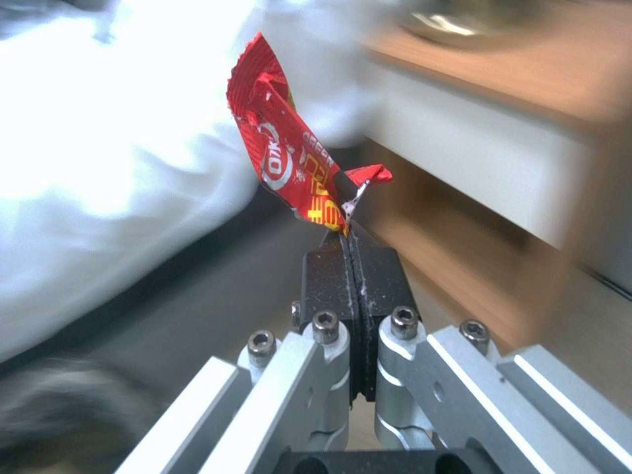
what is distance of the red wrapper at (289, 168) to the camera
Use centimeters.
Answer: 12.8
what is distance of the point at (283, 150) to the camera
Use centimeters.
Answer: 12.6
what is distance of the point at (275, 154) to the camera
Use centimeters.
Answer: 12.5
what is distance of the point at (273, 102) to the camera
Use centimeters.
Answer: 12.1
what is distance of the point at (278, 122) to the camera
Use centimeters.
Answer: 12.3
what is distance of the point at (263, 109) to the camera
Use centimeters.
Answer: 12.1
